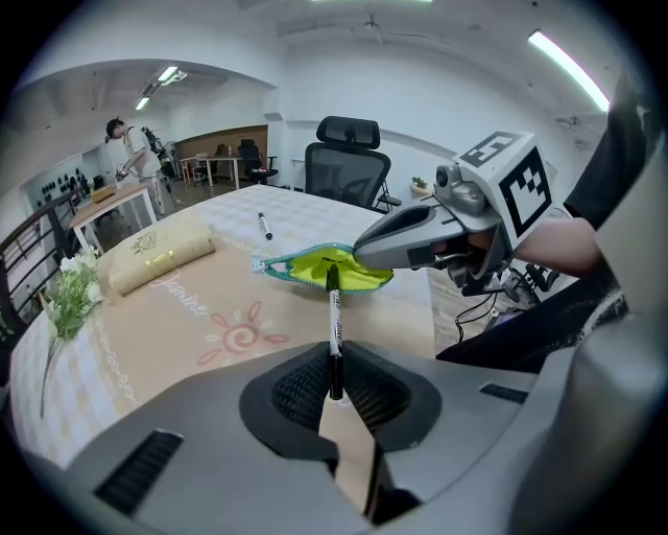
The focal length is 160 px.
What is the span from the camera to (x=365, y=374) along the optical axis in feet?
0.247

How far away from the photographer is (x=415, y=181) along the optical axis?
2361mm

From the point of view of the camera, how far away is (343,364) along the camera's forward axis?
100 millimetres

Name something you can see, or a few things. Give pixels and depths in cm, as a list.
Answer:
- pencil pouch (358, 275): 17.5 cm

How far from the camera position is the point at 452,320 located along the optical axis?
4.159ft

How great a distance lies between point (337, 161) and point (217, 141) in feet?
15.603

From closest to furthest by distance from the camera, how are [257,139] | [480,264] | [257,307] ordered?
1. [480,264]
2. [257,307]
3. [257,139]

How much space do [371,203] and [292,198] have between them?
1.860 ft

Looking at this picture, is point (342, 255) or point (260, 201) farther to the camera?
point (260, 201)

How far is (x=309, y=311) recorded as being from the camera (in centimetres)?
23.0

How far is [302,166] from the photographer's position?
9.730 ft

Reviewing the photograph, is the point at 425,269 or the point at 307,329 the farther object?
the point at 425,269

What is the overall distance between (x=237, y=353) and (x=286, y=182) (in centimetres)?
380.9

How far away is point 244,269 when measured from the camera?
273mm

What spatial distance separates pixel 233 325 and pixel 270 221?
0.326 metres

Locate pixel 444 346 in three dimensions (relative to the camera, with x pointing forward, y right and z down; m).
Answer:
(1.057, 0.903, 0.659)

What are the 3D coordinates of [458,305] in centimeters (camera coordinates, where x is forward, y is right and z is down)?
(142.3, 135.3, 42.9)

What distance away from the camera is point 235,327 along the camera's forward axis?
0.615 ft
